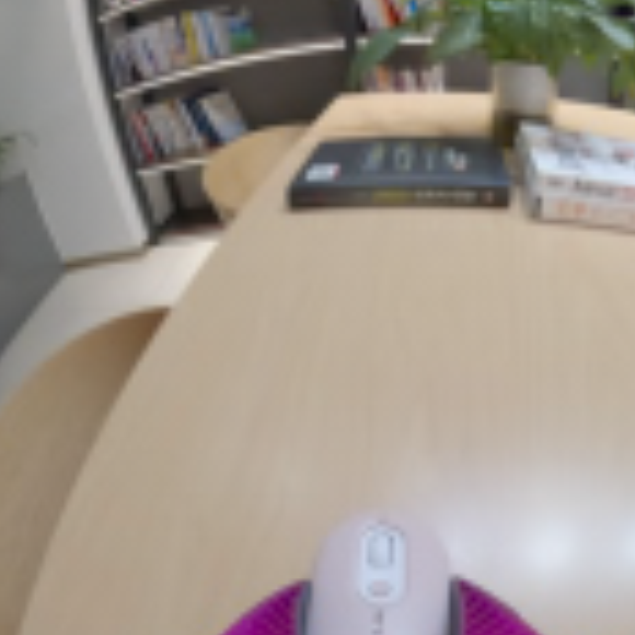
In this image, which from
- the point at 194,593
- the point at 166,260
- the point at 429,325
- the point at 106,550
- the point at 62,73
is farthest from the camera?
the point at 166,260

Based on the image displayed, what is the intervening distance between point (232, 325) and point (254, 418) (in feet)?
0.352

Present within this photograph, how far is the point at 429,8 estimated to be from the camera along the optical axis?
576 mm

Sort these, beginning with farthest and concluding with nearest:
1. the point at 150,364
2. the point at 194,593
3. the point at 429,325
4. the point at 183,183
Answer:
the point at 183,183, the point at 150,364, the point at 429,325, the point at 194,593

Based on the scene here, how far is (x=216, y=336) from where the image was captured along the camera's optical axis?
1.274ft

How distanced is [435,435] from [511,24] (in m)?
0.492

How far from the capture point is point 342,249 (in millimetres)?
461

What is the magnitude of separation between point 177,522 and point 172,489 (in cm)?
2.5

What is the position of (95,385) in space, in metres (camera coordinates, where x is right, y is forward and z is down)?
(-0.242, 0.478, 0.064)

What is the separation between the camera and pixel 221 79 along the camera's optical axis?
6.815ft

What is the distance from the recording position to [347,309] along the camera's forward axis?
0.384 meters

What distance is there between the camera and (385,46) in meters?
0.569

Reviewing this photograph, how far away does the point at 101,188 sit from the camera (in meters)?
2.137

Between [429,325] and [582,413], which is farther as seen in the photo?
[429,325]

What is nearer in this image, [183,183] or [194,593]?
[194,593]

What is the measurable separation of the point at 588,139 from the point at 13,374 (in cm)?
224.8

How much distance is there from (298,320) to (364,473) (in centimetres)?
15.5

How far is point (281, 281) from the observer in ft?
1.420

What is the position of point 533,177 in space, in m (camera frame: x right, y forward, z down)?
(0.221, 0.457, -0.157)

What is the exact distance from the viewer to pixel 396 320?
0.365 meters

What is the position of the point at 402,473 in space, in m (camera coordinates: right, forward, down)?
(0.047, 0.258, 0.088)

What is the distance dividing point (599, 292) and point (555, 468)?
19.1cm

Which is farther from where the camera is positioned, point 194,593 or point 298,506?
point 298,506
